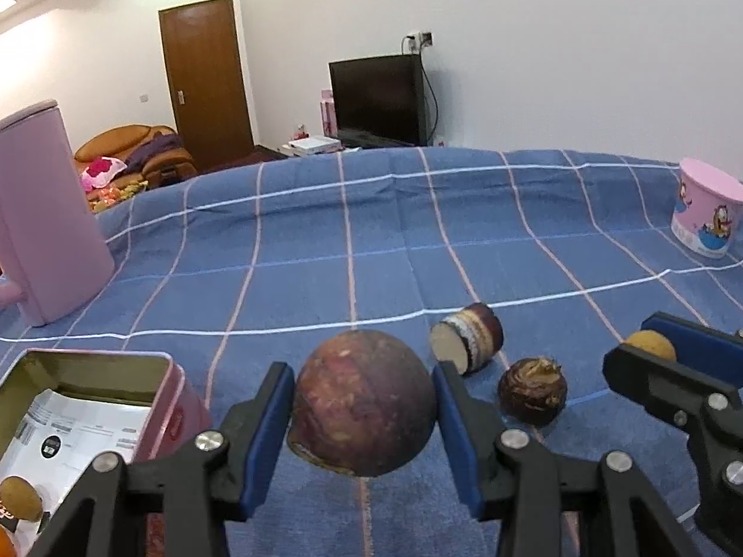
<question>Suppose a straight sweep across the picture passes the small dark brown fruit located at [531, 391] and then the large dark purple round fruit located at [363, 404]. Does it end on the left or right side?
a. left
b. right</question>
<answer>a</answer>
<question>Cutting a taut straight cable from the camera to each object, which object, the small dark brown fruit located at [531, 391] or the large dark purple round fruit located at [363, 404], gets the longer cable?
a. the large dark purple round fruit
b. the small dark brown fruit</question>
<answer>b</answer>
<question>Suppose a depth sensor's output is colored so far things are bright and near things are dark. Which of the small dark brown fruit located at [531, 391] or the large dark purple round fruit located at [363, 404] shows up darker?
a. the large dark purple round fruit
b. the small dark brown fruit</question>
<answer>a</answer>
